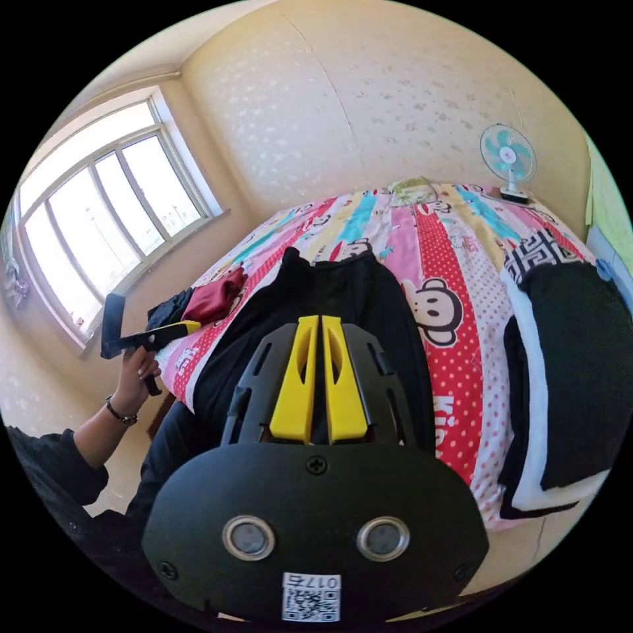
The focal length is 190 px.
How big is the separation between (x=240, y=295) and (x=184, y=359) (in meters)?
0.326

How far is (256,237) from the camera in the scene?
1.276 m

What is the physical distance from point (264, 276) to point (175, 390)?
0.547m

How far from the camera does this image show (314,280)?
0.561 m

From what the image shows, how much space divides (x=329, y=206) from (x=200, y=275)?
1.318 metres

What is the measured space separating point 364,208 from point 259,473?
4.098 feet

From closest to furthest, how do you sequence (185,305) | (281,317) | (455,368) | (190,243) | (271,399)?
(271,399)
(455,368)
(281,317)
(185,305)
(190,243)

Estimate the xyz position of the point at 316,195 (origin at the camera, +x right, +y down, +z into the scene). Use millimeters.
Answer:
(-10, -1175, 1488)

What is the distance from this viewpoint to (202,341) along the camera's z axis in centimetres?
57.9

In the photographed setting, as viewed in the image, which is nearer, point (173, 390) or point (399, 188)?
point (173, 390)

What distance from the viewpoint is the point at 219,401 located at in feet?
1.222

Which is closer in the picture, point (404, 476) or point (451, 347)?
point (404, 476)

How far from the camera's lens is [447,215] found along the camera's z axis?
637 millimetres

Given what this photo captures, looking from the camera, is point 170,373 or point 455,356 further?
point 170,373

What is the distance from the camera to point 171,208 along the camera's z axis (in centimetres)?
132.1

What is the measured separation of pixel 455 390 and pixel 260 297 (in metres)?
0.503

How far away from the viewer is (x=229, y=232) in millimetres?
1717

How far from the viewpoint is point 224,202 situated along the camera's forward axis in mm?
1594

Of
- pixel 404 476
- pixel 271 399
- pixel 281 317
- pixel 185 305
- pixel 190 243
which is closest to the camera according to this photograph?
pixel 404 476

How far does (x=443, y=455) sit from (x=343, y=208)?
1330mm

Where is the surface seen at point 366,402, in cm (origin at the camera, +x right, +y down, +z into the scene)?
(1.9, 3.1, 6.7)

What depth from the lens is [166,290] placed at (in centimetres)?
129.3

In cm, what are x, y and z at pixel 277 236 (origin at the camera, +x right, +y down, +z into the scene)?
(-25.5, -55.0, 109.6)
